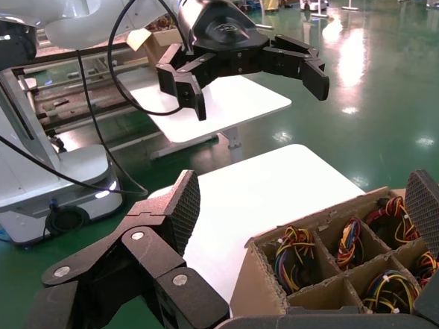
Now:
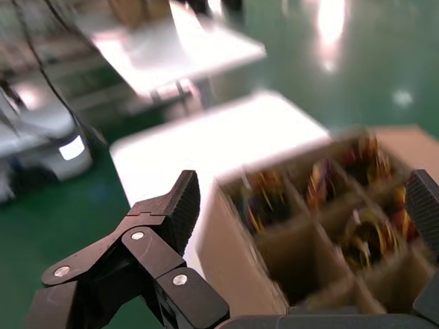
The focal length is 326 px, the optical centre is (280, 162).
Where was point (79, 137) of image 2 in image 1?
[113, 180]
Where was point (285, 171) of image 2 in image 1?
[315, 229]
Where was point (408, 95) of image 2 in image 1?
[431, 142]
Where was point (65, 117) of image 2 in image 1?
[103, 163]
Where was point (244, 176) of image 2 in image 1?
[277, 233]
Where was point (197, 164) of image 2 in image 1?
[226, 212]
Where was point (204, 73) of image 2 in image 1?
[233, 123]
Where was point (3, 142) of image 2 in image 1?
[45, 183]
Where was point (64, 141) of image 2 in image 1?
[100, 185]
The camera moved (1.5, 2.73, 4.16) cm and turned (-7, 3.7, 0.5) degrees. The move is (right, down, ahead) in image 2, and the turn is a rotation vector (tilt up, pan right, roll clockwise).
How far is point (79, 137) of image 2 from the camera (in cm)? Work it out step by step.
In image 1: (113, 180)
Lens distortion: small
Corrected for the turn = (113, 180) rotated by (7, -3.7, -0.5) degrees = (85, 142)
Shift in x = 85 - 79 = 6 px, too small to triangulate
Estimated depth ≈ 191.4 cm
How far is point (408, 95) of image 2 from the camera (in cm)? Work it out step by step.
In image 1: (431, 142)
Lens distortion: small
Corrected for the turn = (431, 142) rotated by (7, -3.7, -0.5) degrees = (408, 101)
Shift in y = 101 - 95 = 6 px, too small to triangulate
Estimated depth ≈ 223.2 cm
